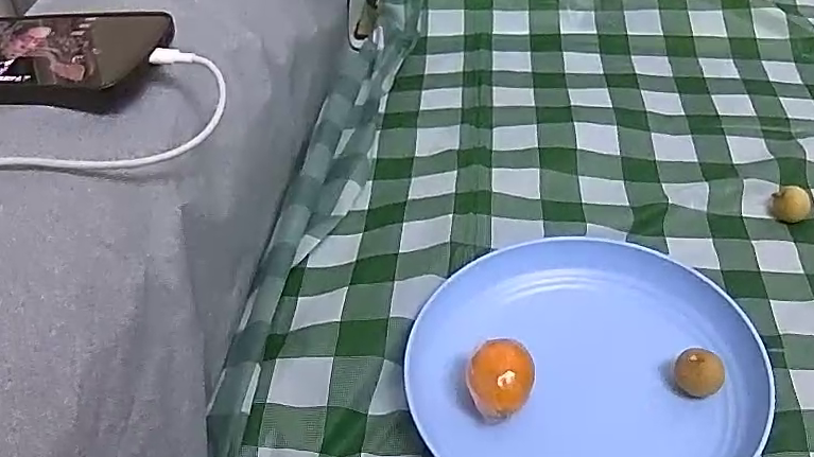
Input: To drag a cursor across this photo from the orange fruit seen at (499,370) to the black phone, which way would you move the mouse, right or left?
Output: left
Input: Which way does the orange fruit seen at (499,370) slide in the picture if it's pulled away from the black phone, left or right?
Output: right
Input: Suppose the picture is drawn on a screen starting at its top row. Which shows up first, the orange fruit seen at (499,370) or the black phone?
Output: the black phone
